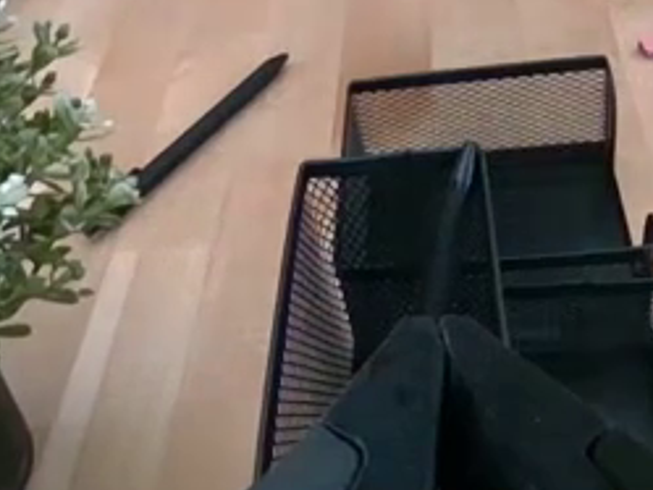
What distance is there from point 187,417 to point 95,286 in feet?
0.285

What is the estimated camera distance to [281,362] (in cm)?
19.5

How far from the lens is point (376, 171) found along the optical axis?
9.15 inches

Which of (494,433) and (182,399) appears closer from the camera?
(494,433)

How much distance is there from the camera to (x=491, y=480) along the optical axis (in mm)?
75

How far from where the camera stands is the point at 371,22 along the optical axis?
477mm

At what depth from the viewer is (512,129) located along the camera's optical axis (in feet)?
1.161

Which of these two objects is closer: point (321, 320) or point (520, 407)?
point (520, 407)

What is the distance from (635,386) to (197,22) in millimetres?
345

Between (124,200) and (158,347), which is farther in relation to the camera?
(158,347)

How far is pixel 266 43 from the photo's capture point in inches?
18.93

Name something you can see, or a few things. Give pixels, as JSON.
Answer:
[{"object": "black pen", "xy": [449, 231]}]

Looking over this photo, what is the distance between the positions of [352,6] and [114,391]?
27.3cm

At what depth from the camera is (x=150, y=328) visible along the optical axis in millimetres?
345

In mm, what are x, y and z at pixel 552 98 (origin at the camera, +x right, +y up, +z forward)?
(92, 60, 340)

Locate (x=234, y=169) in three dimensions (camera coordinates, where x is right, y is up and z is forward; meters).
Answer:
(-0.043, 0.037, 0.407)

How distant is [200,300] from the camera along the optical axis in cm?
35.1

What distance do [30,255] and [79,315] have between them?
151mm
